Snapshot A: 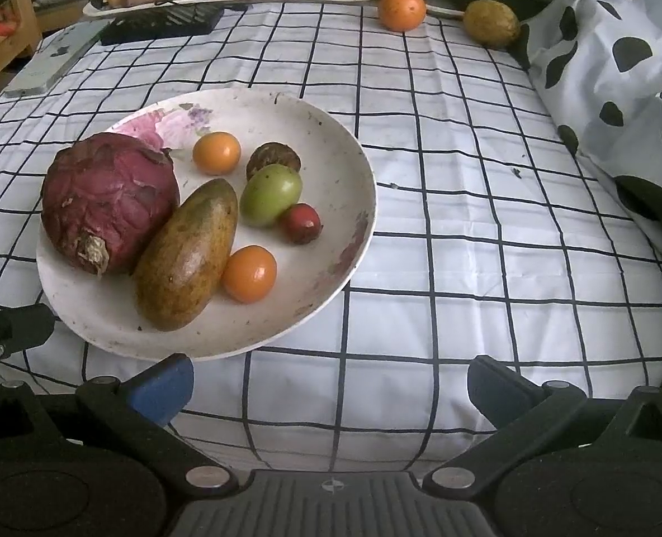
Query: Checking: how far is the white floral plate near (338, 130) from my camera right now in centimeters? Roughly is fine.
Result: Around 25 cm
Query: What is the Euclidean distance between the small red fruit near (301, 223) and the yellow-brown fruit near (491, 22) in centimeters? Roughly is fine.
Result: Around 33 cm
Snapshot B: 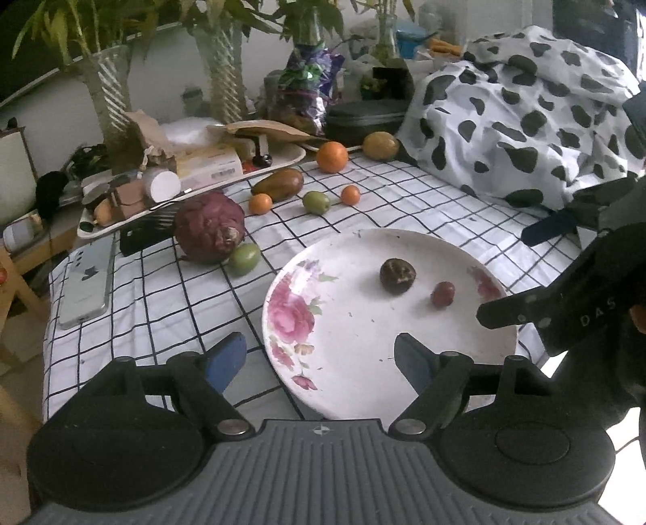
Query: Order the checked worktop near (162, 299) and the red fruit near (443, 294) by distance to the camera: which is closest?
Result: The red fruit
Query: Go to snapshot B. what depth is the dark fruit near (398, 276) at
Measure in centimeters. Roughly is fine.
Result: Around 26 cm
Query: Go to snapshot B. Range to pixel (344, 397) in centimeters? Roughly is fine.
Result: Around 19 cm
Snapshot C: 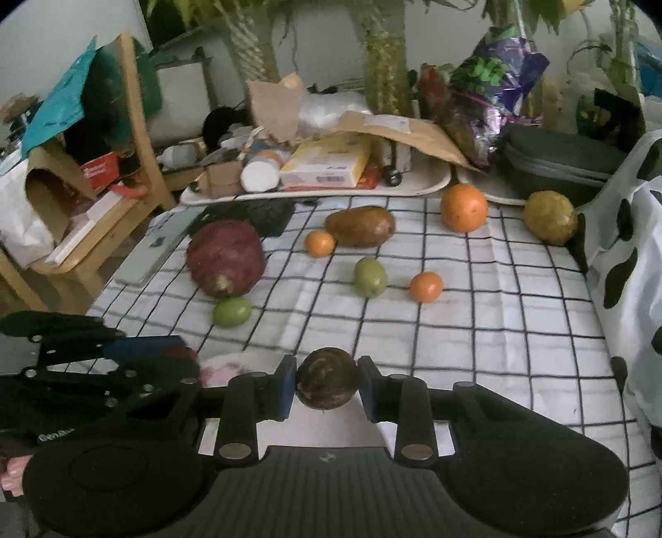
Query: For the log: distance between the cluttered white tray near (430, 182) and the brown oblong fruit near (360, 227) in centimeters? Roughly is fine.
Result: Around 15 cm
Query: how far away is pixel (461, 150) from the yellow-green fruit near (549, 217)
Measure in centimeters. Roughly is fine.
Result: Around 16 cm
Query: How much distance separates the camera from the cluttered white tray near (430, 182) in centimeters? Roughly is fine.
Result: Around 37 cm
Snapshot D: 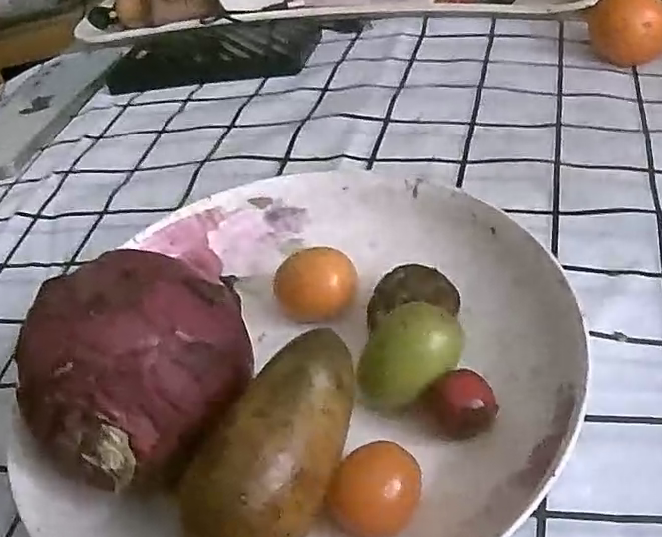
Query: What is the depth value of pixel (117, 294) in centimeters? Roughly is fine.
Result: Around 21 cm
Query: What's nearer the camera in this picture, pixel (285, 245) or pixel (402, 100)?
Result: Pixel (285, 245)
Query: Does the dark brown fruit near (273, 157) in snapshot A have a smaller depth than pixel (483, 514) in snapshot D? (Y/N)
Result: N
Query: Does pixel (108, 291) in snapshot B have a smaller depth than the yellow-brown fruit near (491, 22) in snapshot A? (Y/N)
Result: Y
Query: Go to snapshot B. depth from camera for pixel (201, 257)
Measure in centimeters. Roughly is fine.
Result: Around 29 cm
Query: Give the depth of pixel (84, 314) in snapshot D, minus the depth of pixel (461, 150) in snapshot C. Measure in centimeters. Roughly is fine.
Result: -14 cm
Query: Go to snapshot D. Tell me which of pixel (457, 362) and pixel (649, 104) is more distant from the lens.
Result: Pixel (649, 104)
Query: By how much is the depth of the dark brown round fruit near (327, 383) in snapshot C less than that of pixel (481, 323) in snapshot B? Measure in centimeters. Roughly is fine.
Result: 5 cm
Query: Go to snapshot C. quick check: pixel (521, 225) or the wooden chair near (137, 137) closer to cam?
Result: Pixel (521, 225)
